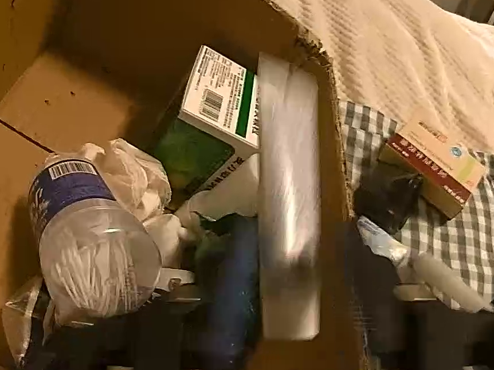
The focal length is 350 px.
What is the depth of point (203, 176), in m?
0.252
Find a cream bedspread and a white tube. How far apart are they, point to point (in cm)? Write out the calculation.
Cream bedspread: at (411, 31), depth ≈ 52.7 cm
White tube: at (287, 193), depth ≈ 11.2 cm
Offset across the image ≈ 26.7 cm
Depth offset = 52.7 - 11.2 = 41.5 cm
Distance = sqrt(offset across the image^2 + depth offset^2) = sqrt(26.7^2 + 41.5^2) = 49.3 cm
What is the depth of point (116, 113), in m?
0.280
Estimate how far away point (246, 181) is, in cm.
21.7
